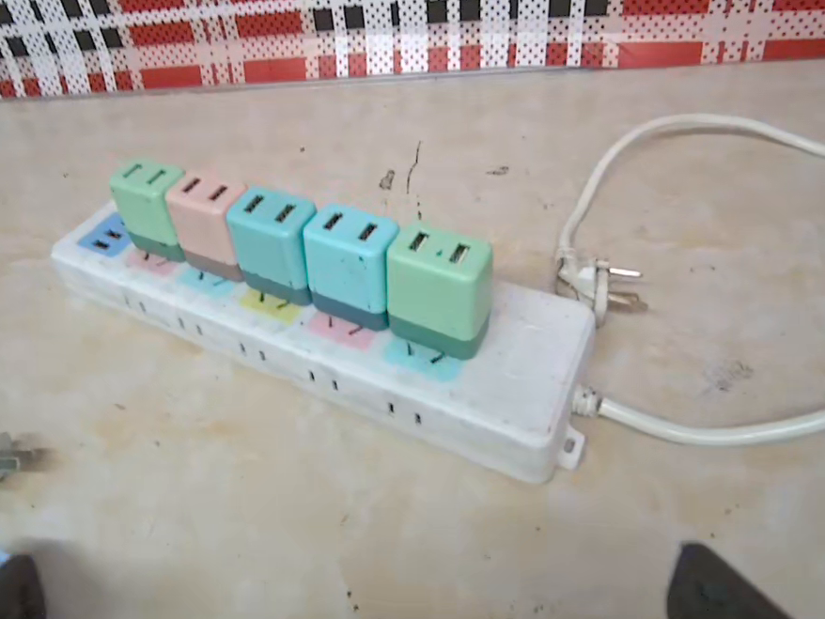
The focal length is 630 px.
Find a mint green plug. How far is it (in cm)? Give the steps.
Pixel: (440, 263)
Opposite edges: (422, 343), (452, 232)
Size in pixels = √((452 - 422)² + (343 - 232)²) = 115 px
True size ≈ 4.8 cm
Distance from the camera = focal length × true size / size in pixels = 630 × 4.8 / 115 = 26.3 cm
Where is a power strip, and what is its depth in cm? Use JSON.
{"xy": [490, 404], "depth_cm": 25.6}
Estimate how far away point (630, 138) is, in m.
0.43
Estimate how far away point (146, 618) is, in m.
0.24
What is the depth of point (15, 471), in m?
0.30
